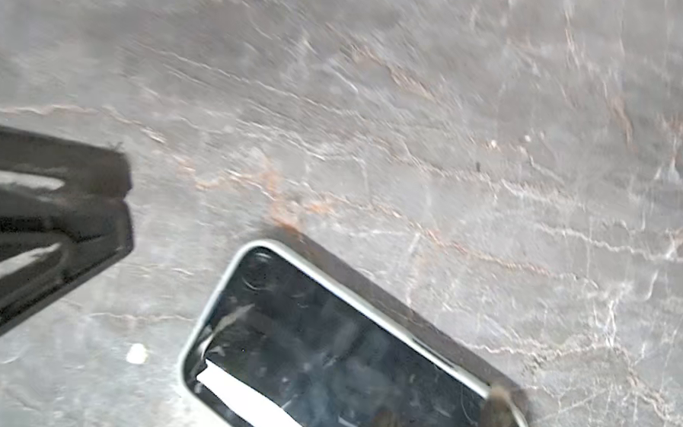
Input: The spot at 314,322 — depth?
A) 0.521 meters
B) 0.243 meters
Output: B
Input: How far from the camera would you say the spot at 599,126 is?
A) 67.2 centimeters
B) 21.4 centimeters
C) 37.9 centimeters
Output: B
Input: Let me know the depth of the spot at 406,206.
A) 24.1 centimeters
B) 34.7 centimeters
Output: A
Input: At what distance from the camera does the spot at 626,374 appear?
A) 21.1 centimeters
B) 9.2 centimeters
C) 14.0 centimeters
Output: A
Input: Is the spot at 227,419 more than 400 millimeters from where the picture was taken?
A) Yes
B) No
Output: B
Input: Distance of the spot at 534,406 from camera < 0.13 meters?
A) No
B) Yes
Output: A
